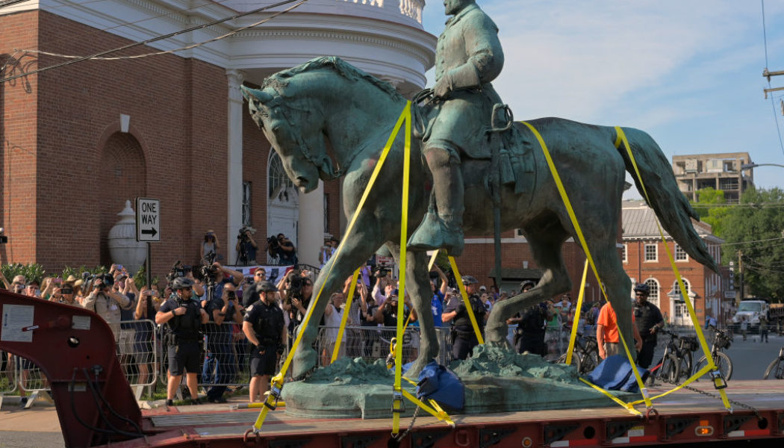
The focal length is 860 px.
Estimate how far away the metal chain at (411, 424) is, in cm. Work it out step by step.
Edge pixels: (421, 408), (396, 440)
Actual span ≈ 27.2 cm
Apparent span = √((421 − 396)² + (440 − 408)²) = 41 px
Depth = focal length × actual span / apparent span = 860 × 27.2 / 41 = 570.5 cm
